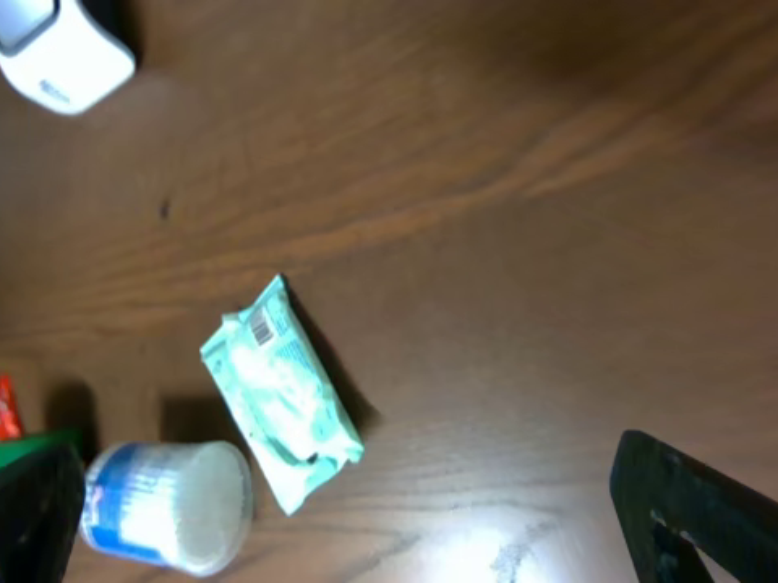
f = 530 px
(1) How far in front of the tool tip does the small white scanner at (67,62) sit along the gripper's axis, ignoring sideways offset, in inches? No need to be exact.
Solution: 14 in
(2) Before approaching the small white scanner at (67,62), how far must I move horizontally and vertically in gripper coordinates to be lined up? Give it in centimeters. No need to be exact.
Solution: Left by 20 cm and up by 6 cm
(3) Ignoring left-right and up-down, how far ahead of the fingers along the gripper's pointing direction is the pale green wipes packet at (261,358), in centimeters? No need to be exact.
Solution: 22 cm
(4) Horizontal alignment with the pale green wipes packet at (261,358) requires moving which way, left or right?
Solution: Left
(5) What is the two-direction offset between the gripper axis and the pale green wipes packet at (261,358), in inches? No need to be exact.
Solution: Left by 2 in and down by 4 in
